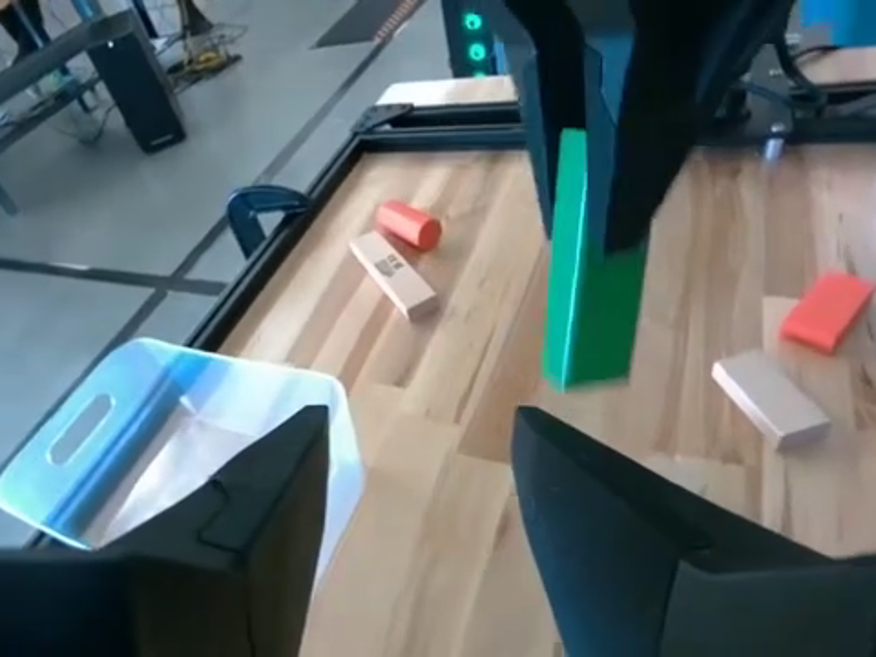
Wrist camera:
If I tell the robot to shift its gripper rightward in the camera frame, will that help it reach the red block near (833, 303)? yes
Suppose the image is a map with north at the top. Is the red block near (833, 303) north of the plain light-wood block near (776, 404)? yes
